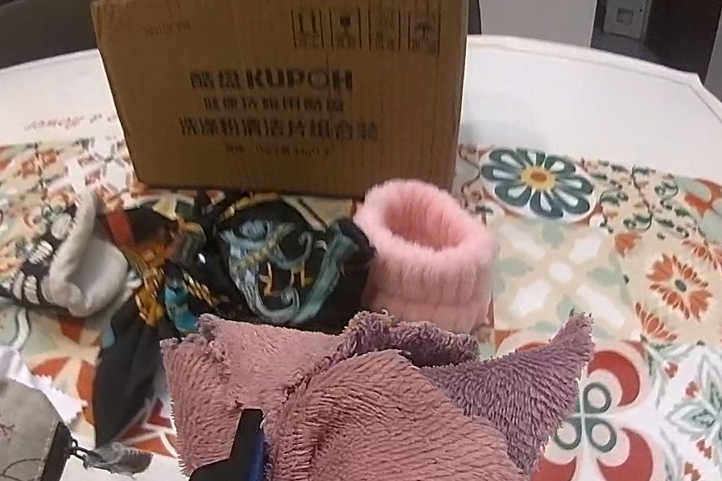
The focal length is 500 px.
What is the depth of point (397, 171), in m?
0.302
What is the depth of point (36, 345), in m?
0.271
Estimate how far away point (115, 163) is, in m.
0.405
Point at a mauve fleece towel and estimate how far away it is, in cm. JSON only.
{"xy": [386, 415], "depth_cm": 9.5}
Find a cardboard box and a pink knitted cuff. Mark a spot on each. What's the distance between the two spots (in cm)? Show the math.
Cardboard box: pixel (283, 71), depth ≈ 26.8 cm
Pink knitted cuff: pixel (431, 270), depth ≈ 21.9 cm
Offset in the image plane ≈ 13.7 cm
Depth offset = 26.8 − 21.9 = 4.9 cm
Straight-line distance = √(offset in the image plane² + depth offset²) = √(13.7² + 4.9²) = 14.5 cm
